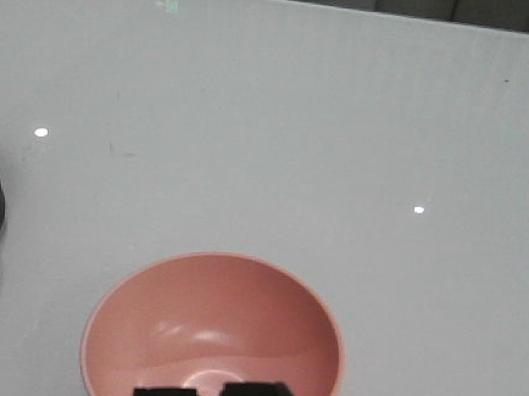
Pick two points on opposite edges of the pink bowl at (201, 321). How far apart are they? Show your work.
Actual span: about 14.9 cm
Opposite edges: (82, 343), (338, 333)
Span in pixels = sqrt((338 - 82)^2 + (343 - 333)^2) = 256 px
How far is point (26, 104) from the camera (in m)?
0.61
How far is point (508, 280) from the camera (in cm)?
43.2
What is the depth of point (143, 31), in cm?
72.7
